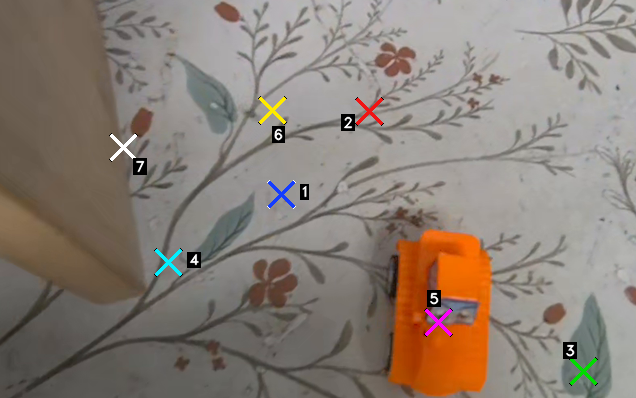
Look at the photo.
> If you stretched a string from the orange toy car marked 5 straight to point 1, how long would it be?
About 6.8 cm.
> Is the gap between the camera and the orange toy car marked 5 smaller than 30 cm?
Yes.
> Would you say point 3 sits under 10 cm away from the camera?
No.
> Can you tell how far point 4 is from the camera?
About 17.9 cm.
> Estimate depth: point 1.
About 18.7 cm.
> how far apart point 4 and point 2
About 8.4 cm.
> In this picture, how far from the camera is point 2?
About 19.8 cm.
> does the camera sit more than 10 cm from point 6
Yes.
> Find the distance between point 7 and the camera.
About 19.1 cm.
